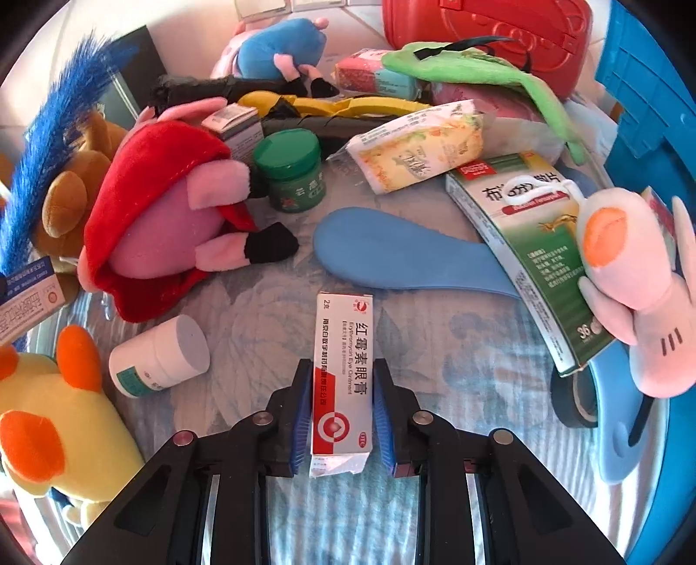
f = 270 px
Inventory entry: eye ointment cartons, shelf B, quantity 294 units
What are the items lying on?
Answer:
They are lying on a pale blue-grey, wrinkled covering.
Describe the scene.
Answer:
A black two-jaw gripper holds a small red and white box with Chinese writing. Around it is a clutter of plush toys, medicine boxes, small containers and a flat blue item. A red case stands at the back and a blue plastic bin is on the right.
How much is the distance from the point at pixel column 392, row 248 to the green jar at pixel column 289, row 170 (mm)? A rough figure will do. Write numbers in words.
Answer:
seventy-five millimetres
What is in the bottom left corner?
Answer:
A yellow and orange plush toy
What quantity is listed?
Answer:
294 units
